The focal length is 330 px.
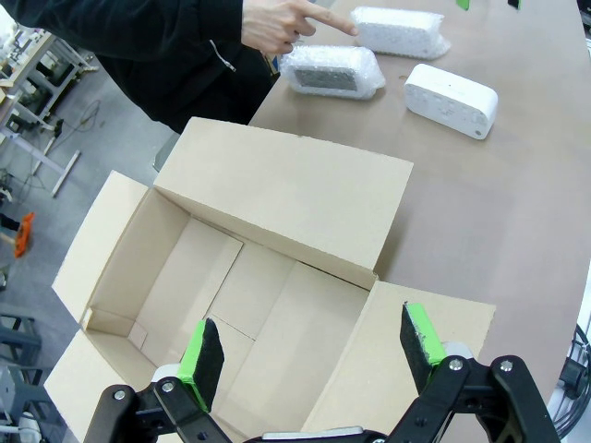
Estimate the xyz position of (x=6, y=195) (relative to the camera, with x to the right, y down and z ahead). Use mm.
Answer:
(-3372, -356, 2854)

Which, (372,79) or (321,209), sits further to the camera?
(372,79)

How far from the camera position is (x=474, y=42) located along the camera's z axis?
0.50 meters

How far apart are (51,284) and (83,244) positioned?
7.151 ft

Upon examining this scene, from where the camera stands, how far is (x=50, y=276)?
205.9cm

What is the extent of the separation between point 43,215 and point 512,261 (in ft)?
10.67

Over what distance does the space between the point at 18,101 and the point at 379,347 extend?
197.32 inches

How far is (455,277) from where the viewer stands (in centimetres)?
37.6

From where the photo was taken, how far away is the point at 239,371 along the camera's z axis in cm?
41.8

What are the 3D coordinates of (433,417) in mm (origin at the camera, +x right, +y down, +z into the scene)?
(35, 48, 69)

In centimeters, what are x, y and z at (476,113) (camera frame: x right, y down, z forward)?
(24.0, -14.9, 38.1)

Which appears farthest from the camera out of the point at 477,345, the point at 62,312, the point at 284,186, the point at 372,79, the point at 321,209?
the point at 62,312

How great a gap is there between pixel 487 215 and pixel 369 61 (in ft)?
0.94

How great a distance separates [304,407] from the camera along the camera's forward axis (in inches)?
14.64

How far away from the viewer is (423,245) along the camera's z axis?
0.41 metres

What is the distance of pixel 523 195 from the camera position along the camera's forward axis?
14.88 inches

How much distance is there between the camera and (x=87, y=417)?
0.32 metres

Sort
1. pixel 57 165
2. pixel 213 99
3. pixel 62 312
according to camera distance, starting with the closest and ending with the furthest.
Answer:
pixel 213 99, pixel 62 312, pixel 57 165

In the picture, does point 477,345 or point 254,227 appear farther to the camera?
point 254,227

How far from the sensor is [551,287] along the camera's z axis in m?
0.32

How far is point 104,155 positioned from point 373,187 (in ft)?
8.63

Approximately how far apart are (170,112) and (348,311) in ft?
1.98

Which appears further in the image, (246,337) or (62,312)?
(62,312)
